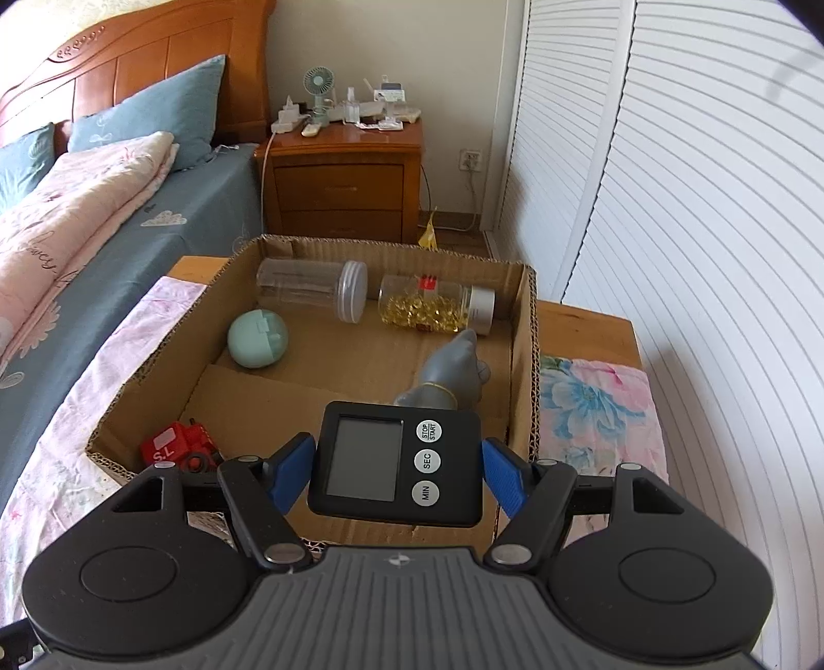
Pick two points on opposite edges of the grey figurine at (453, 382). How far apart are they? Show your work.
Real size ≈ 4.3 cm
Edges: (425, 361), (478, 402)
Size in pixels = √((478 − 425)² + (402 − 361)²) = 67 px
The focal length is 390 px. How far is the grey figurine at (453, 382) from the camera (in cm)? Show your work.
Depth = focal length × real size / size in pixels = 390 × 4.3 / 67 = 25.0 cm
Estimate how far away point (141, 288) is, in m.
0.57
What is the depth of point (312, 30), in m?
0.93
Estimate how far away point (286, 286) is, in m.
0.32
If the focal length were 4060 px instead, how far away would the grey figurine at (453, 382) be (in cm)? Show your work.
Depth = focal length × real size / size in pixels = 4060 × 4.3 / 67 = 260.6 cm
